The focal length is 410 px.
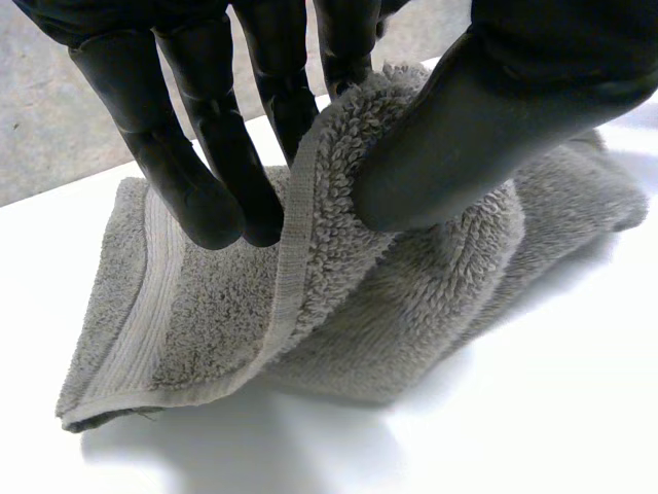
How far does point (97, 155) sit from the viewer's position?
0.642m

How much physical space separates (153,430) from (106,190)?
40.1cm

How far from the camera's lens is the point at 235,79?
28.19 inches

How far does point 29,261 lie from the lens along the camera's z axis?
44.3cm

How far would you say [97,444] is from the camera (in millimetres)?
284

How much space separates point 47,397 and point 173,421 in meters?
0.108

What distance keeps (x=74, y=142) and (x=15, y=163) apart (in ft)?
0.273

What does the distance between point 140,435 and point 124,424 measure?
0.017 meters

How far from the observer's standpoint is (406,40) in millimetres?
890

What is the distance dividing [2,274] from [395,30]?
82.6 centimetres

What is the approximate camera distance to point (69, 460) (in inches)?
10.91

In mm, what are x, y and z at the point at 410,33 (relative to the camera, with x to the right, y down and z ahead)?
(179, -481, 889)

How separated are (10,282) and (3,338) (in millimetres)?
81

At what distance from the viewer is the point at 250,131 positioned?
0.697m

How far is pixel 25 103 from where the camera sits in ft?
1.873

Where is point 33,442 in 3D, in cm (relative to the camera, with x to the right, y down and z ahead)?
(-21.3, 13.7, 28.7)

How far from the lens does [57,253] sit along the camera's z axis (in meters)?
0.452

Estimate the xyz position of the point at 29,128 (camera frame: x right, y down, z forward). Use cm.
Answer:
(-43.9, -17.8, 58.3)
